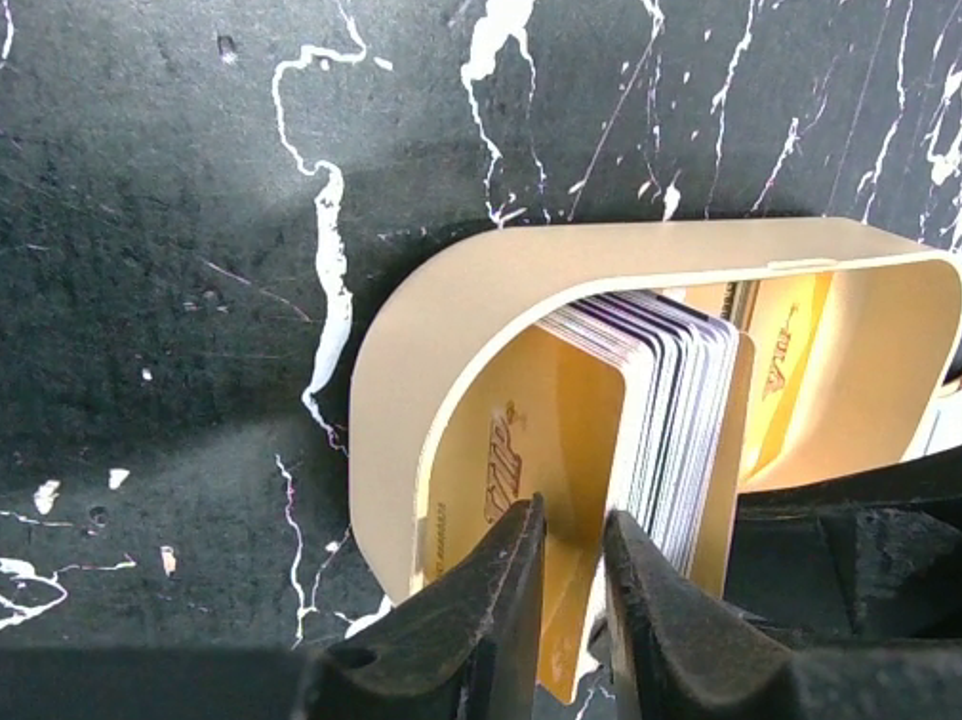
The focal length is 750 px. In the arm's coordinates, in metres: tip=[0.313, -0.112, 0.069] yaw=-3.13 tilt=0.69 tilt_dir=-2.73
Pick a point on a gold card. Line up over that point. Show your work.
Gold card: at (532, 427)
Spot straight below the gripper: (571, 517)
Gap right in the picture ≈ 0.000 m
Gap up in the picture ≈ 0.014 m
Picture right, in the arm's axes = (cos(yaw), sin(yaw)) = (cos(-3.13), sin(-3.13)) = (-1.000, -0.012)
Picture up, in the arm's axes = (-sin(yaw), cos(yaw)) = (0.012, -1.000)
Move = gap right × picture right + gap up × picture up = 0.000 × (-1.000, -0.012) + 0.014 × (0.012, -1.000) = (0.000, -0.014) m
New position = tip + move = (0.313, -0.112) + (0.000, -0.014) = (0.313, -0.126) m
Distance to move = √(0.000² + (-0.014)²) = 0.014 m
Lined up already (within 0.02 m)? 0.014 < 0.02, so yes
